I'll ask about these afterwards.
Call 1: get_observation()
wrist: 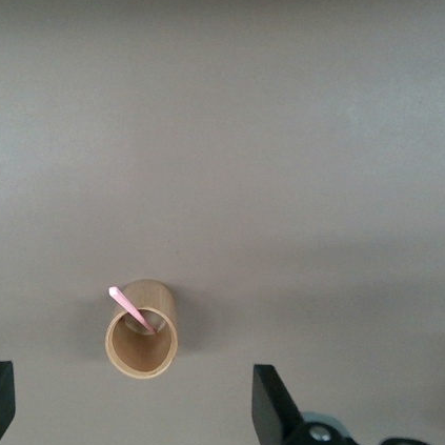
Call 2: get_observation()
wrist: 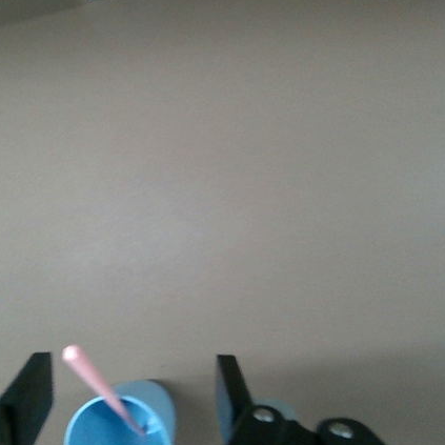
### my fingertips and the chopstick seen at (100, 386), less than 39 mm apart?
no

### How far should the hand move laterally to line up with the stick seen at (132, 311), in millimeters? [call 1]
left 19 mm

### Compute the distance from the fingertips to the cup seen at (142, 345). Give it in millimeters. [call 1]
373 mm

